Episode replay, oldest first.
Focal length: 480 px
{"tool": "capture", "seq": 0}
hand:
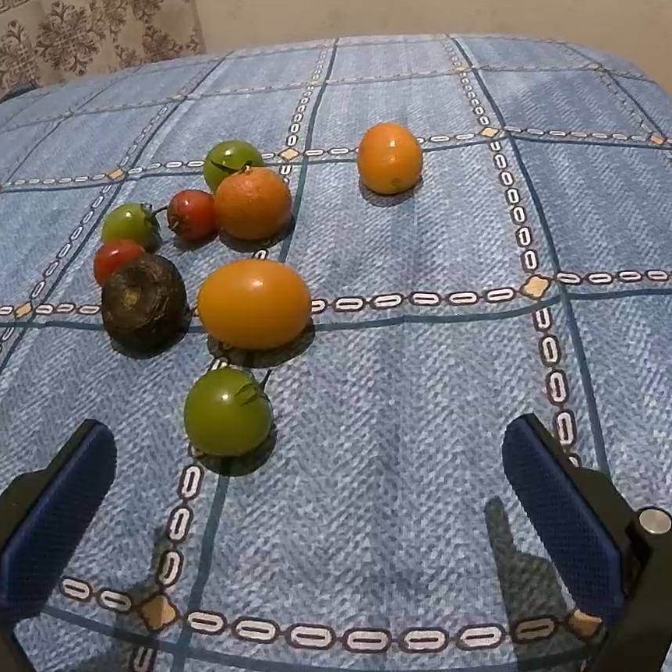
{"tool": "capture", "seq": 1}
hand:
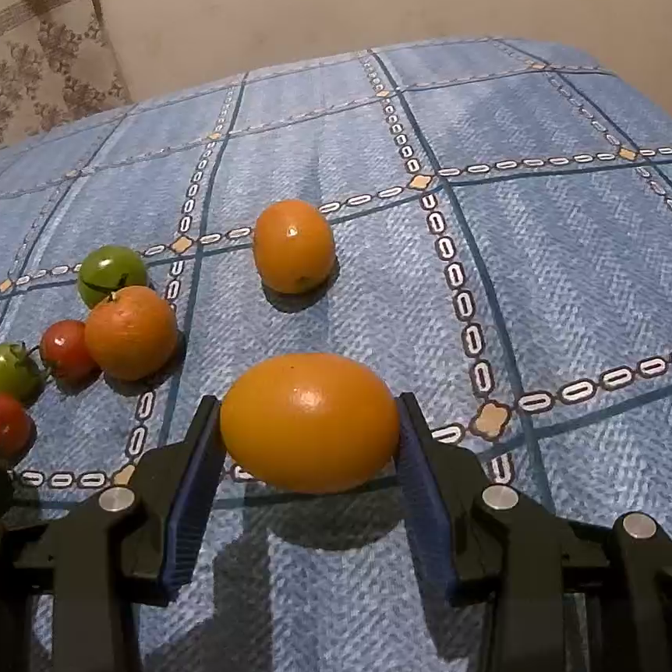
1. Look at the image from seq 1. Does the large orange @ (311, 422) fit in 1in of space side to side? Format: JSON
{"result": false}
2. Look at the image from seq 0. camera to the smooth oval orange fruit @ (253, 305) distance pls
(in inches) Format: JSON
{"result_in": 6.8}
